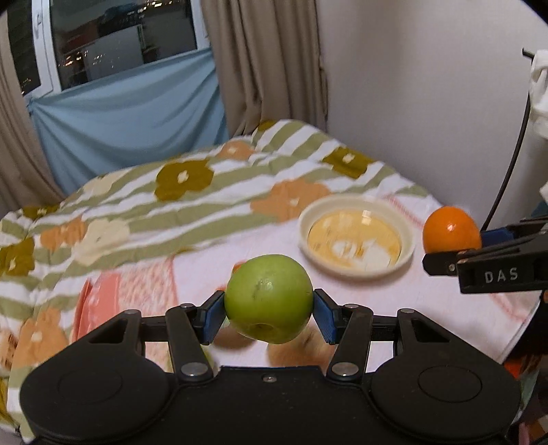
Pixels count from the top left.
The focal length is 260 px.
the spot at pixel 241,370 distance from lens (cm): 6.3
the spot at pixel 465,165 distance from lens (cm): 75.7
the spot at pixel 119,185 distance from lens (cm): 102.7
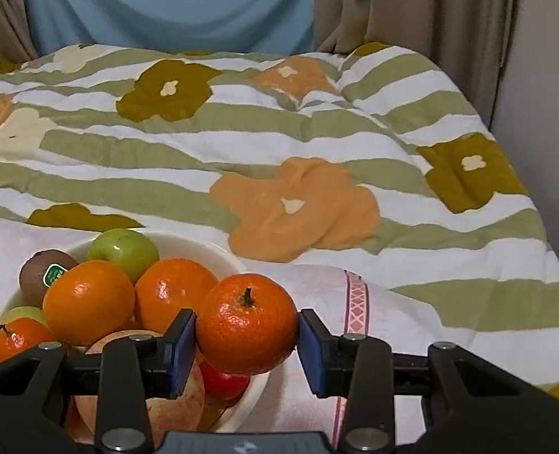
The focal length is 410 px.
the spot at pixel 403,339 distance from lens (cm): 28.0
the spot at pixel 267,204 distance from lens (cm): 67.7
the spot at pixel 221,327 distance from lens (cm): 12.7
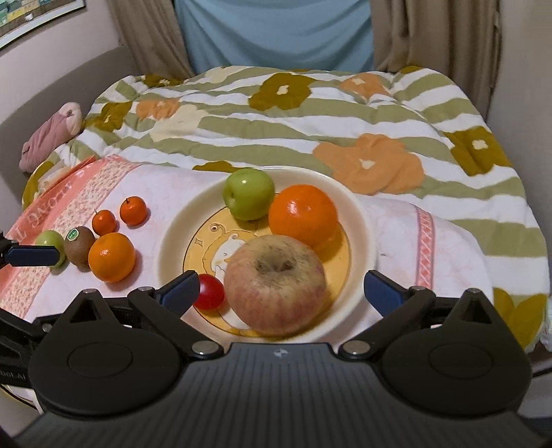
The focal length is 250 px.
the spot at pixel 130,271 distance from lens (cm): 25.4
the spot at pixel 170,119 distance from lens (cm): 93.0
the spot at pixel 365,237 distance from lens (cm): 21.2
